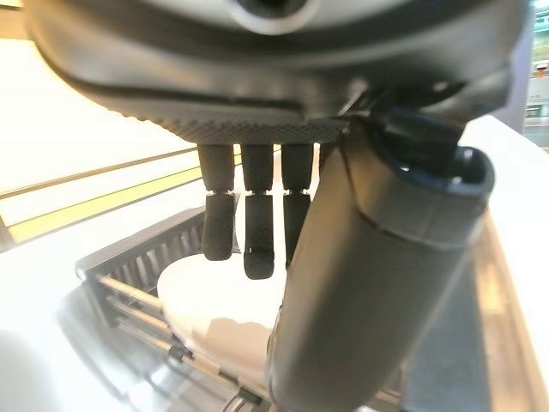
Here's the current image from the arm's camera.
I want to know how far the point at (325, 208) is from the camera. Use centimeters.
Close to 6.6 cm.
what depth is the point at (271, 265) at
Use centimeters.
12.5 cm, roughly.
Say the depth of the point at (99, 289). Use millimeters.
That's 316 mm.
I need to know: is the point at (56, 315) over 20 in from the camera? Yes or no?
no
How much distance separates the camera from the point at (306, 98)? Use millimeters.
About 54 mm from the camera.
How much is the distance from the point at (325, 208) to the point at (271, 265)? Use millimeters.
~67 mm
